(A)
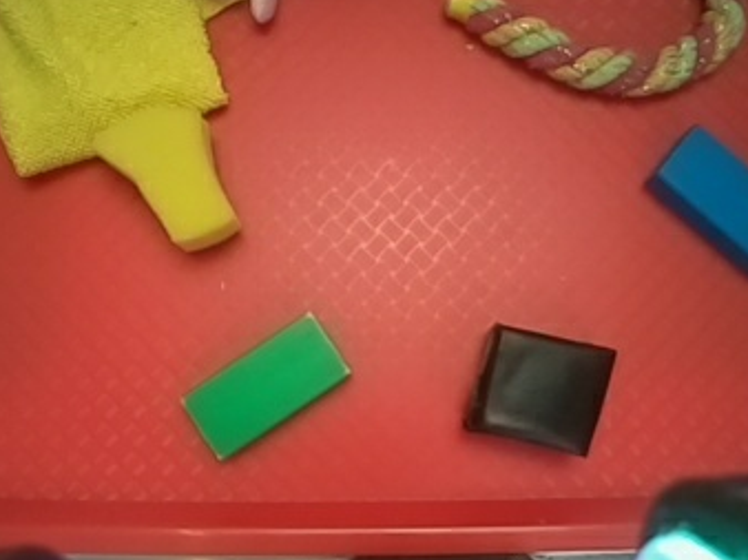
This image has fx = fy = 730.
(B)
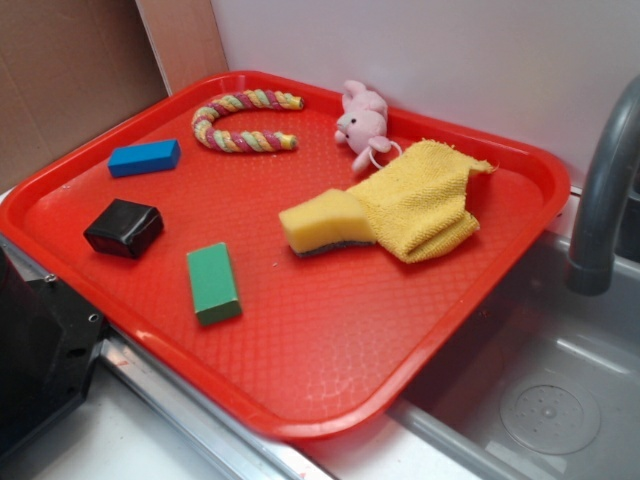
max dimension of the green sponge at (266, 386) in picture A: 60 millimetres
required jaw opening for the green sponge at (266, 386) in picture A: 29 millimetres
